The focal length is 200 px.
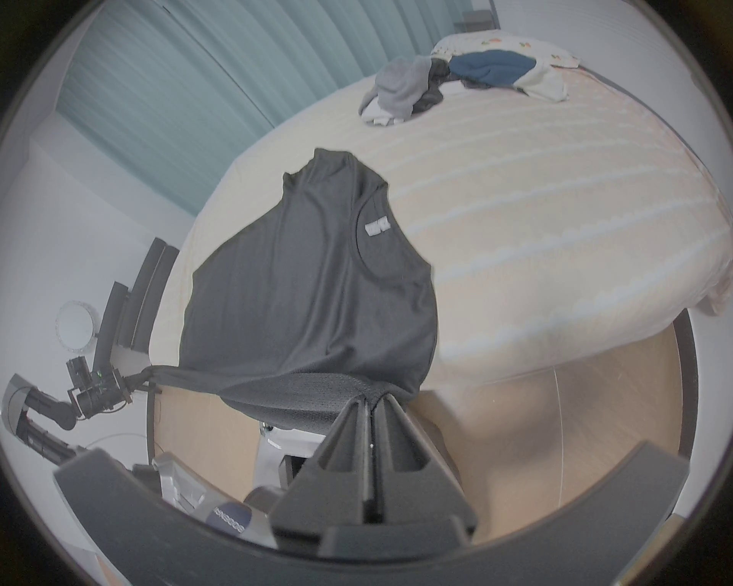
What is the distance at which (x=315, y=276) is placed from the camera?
0.896 feet

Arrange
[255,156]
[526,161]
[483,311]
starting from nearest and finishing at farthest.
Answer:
[483,311] → [526,161] → [255,156]

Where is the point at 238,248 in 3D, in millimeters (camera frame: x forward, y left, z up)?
(424, 312, 110)

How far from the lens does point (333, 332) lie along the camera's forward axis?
226 millimetres

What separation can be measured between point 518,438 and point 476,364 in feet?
1.548

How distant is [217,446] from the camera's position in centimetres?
76.3

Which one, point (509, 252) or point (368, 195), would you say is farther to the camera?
point (368, 195)

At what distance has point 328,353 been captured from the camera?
0.687ft

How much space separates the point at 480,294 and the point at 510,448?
525 millimetres

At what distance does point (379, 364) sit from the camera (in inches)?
7.25

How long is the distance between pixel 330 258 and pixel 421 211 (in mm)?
140

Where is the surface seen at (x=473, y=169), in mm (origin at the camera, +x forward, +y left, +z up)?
(237, -155, 181)

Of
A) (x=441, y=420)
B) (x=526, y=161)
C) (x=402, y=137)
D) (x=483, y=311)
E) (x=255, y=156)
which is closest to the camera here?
(x=483, y=311)

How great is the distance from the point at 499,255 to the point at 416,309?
0.106 meters

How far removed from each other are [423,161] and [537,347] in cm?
31.0

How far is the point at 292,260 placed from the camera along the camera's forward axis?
312 mm

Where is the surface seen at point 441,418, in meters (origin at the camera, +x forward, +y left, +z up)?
(0.479, -0.210, -0.349)

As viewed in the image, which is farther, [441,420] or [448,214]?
[441,420]

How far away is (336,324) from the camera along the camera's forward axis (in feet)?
0.752

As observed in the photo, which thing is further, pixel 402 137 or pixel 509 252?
pixel 402 137

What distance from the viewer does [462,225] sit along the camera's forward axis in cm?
21.4

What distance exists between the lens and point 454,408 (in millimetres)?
479

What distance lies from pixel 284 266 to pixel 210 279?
0.306 m
